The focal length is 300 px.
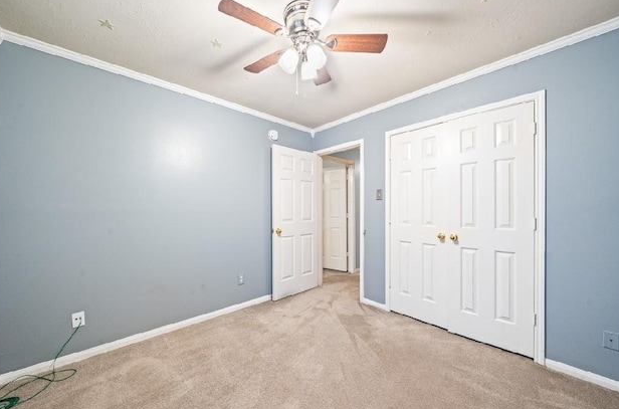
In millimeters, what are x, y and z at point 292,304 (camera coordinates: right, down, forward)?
(-196, 1167, 3459)

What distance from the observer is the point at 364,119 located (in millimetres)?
3561

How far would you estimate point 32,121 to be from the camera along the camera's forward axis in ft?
7.21

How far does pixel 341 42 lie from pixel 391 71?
3.18 ft

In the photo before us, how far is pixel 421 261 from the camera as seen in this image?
3.01m

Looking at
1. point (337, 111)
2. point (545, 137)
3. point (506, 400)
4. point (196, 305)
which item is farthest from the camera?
point (337, 111)

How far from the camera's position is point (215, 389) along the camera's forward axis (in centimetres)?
201

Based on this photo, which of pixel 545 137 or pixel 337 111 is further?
pixel 337 111

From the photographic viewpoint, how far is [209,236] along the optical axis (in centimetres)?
311

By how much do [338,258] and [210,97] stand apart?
331 centimetres

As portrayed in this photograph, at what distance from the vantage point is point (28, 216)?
2160mm

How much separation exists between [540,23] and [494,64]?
1.54ft

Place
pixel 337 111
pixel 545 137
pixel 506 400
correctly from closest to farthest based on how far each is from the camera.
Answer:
pixel 506 400, pixel 545 137, pixel 337 111

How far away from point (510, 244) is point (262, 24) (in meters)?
2.45

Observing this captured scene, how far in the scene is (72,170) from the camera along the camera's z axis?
2.33 metres

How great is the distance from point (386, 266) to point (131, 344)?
2.54 m

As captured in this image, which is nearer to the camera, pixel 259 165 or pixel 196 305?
pixel 196 305

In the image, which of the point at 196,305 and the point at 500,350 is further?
the point at 196,305

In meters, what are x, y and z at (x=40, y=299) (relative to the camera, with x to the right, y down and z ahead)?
(-2.00, 0.71, 2.19)

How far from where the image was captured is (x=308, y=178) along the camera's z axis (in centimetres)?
404

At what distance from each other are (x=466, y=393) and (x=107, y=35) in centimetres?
351

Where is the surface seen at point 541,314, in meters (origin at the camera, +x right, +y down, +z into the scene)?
(1.75, 0.83, 2.28)

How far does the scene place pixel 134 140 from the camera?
2637 millimetres
